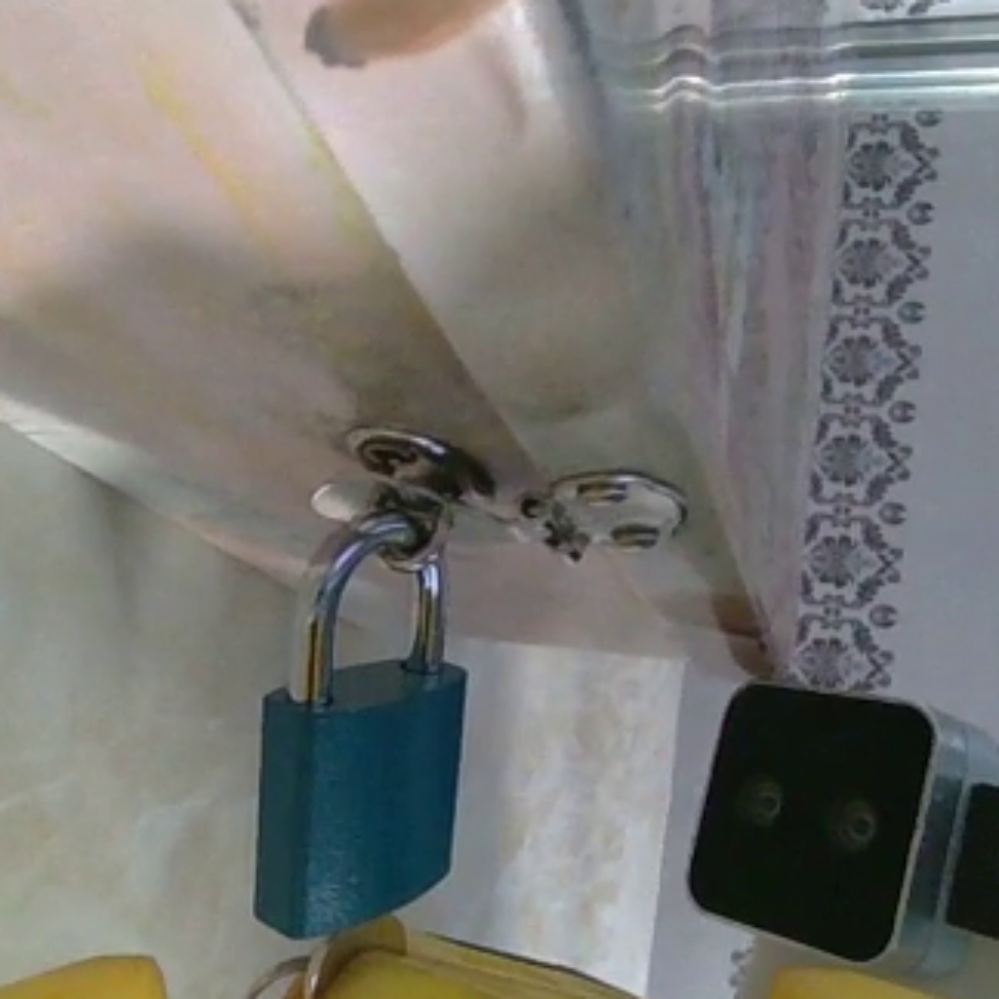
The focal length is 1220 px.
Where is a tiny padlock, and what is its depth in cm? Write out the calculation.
Pixel: (362, 741)
Endpoints: (353, 923), (372, 516)
Size in the image = √((372 − 353)² + (923 − 516)²) = 407 px
Physical size ≈ 4.1 cm
Distance = focal length × physical size / size in the image = 1220 × 4.1 / 407 = 12.3 cm
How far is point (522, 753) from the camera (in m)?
0.37
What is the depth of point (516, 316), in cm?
8.5
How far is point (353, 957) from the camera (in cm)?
13.6
